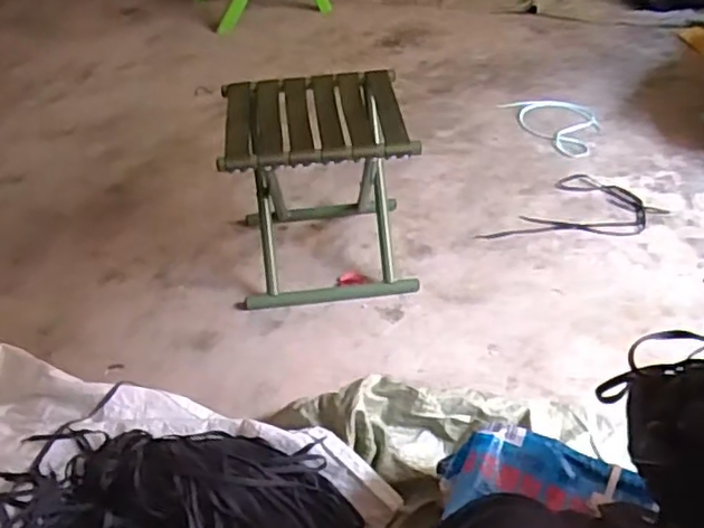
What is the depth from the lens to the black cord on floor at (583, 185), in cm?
134.4
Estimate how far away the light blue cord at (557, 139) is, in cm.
162.5
